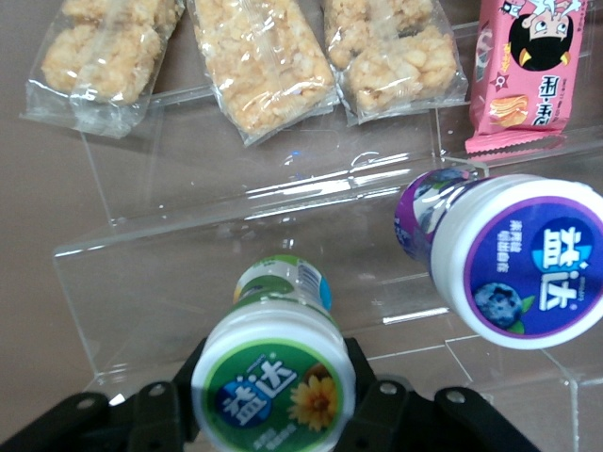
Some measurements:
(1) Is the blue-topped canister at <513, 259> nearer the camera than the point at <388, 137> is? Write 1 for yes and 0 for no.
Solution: 1
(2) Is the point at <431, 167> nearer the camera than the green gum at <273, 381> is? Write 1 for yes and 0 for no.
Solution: 0
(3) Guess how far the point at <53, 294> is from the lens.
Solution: Around 29.2 centimetres
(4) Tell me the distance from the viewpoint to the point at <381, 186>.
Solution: Around 27.3 centimetres
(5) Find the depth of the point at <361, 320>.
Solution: Around 29.6 centimetres
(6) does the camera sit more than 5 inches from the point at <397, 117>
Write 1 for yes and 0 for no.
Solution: 1
